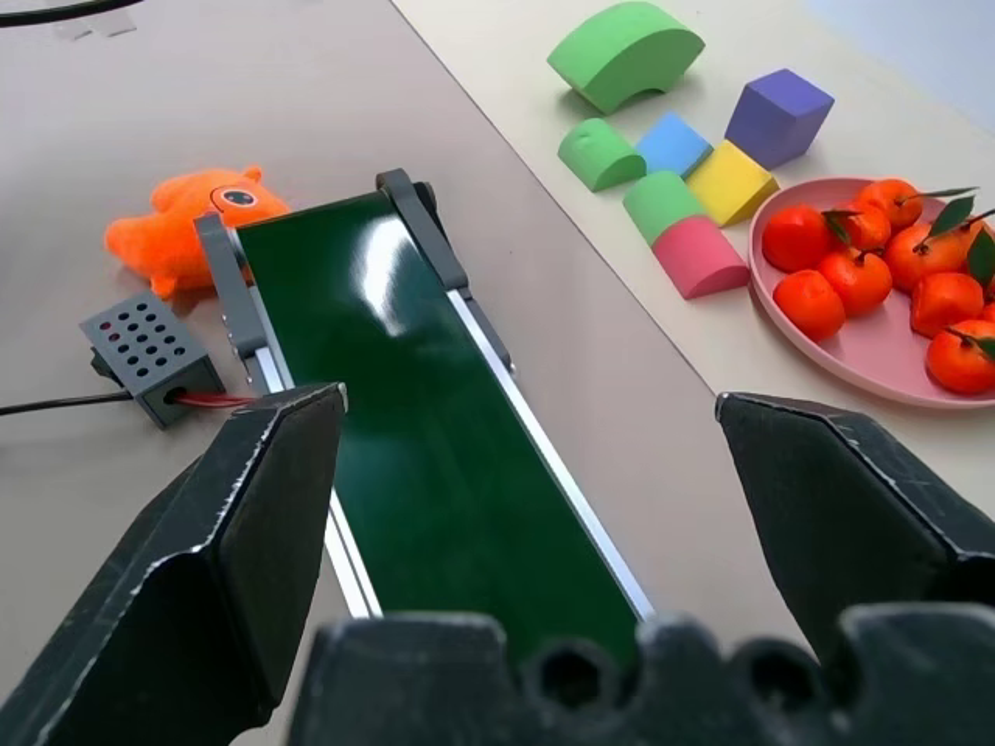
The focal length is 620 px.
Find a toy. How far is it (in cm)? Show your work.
Location: (782, 109)
Endpoints: (741, 96), (812, 140)
Size in the image = √((812 − 741)² + (140 − 96)²) = 84 px
Physical size ≈ 6.4 cm
Distance from the camera = focal length × physical size ÷ size in the image = 620 × 6.4 ÷ 84 = 47.2 cm
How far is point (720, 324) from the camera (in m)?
0.374
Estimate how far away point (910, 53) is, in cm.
53.9
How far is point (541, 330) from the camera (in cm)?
36.3
